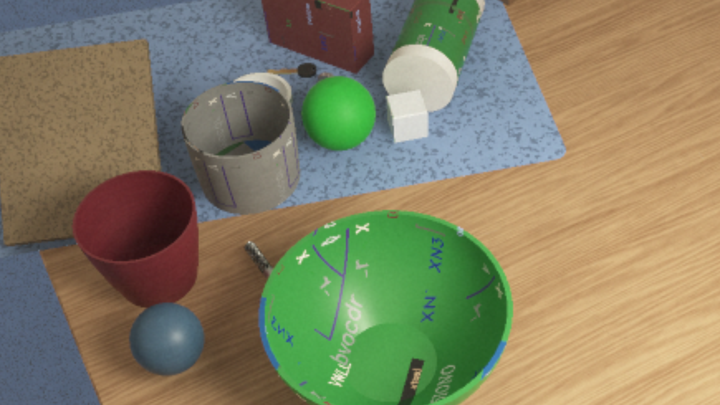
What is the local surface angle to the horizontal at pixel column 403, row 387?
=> About 0°.
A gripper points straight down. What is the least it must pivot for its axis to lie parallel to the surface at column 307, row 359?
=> About 42°.
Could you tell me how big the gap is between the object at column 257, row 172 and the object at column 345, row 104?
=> About 0.012 m.
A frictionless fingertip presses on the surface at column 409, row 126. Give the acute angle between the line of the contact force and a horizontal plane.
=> About 0°.
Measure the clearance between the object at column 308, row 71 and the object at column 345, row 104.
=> About 0.068 m.
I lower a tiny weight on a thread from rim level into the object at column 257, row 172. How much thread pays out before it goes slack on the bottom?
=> About 0.068 m.
